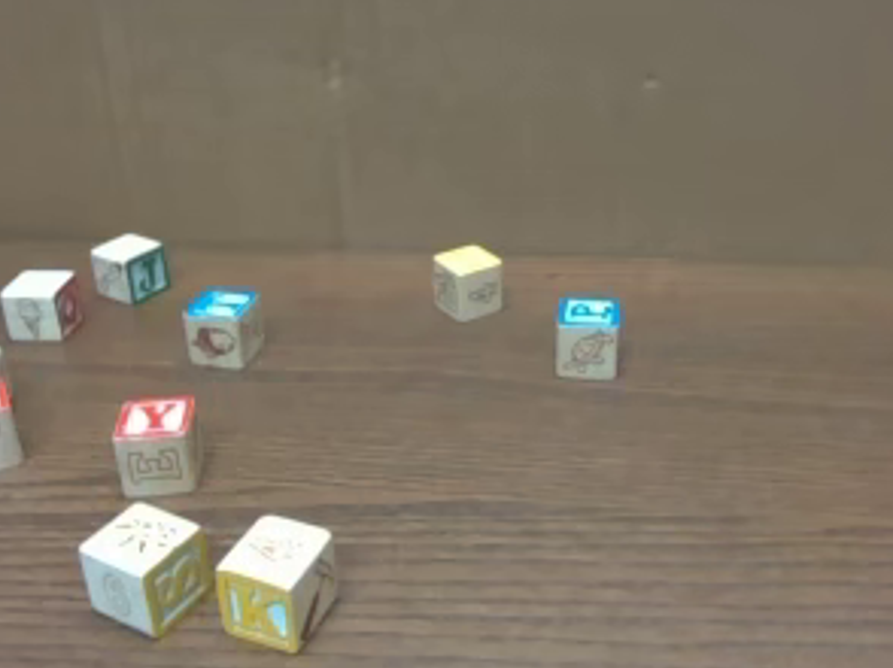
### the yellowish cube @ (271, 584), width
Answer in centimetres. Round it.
5 centimetres

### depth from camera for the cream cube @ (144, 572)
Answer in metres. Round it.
0.33 metres

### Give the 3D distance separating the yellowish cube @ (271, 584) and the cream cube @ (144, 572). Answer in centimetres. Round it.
4 centimetres

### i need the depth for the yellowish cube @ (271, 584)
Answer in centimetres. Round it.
32 centimetres

